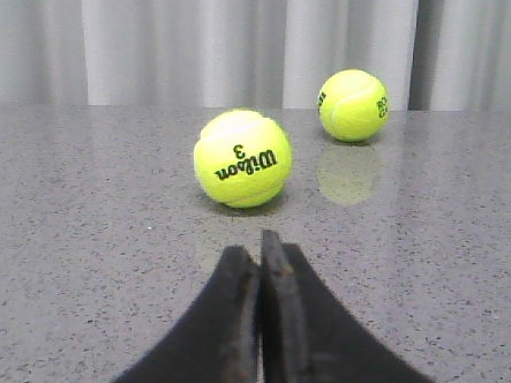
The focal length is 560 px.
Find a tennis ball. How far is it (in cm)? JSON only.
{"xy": [242, 156], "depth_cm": 36.6}
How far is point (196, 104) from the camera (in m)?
0.681
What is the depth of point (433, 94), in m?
0.680
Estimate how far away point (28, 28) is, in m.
0.661
